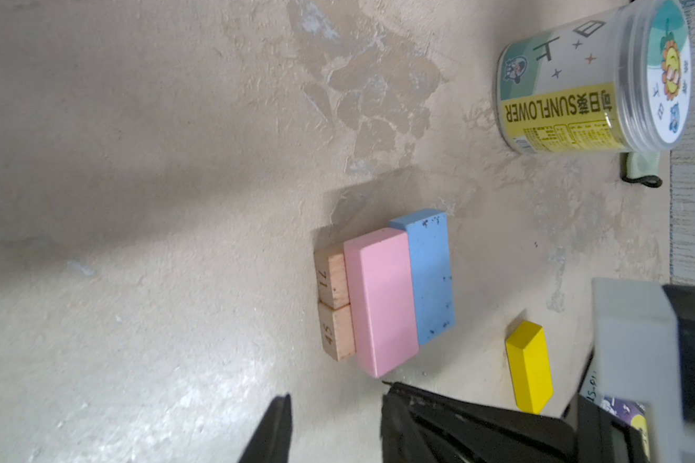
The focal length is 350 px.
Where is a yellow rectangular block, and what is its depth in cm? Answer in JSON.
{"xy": [526, 343], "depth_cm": 26.7}
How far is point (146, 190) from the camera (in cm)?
13.7
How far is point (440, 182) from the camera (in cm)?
22.8
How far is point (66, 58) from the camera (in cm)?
12.2
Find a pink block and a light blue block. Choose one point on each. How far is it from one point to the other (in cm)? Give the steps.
Pink block: at (376, 254), depth ≈ 16.3 cm
Light blue block: at (425, 225), depth ≈ 18.0 cm
Gap in the image plane ≈ 2.9 cm
Depth gap = 18.0 - 16.3 = 1.7 cm
Straight-line distance = sqrt(gap in the image plane^2 + depth gap^2) = sqrt(2.9^2 + 1.7^2) = 3.4 cm
